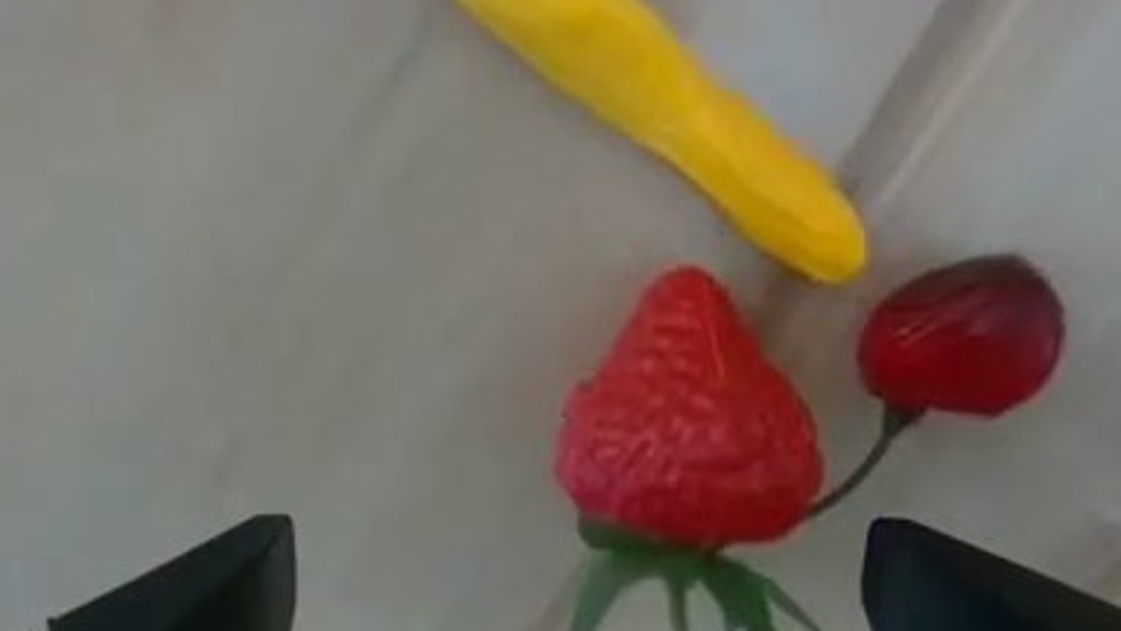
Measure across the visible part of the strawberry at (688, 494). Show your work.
Real size ≈ 2.9 cm
Endpoints: (567, 492), (812, 497)
Apparent size = √((812 − 567)² + (497 − 492)²) = 245 px
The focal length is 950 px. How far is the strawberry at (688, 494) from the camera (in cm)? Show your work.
Depth = focal length × real size ÷ apparent size = 950 × 2.9 ÷ 245 = 11.2 cm
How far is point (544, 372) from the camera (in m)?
0.13
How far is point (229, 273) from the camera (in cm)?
12.8
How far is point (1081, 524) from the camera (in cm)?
14.1
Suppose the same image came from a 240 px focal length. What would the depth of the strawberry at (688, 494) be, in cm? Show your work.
Depth = focal length × real size ÷ apparent size = 240 × 2.9 ÷ 245 = 2.8 cm
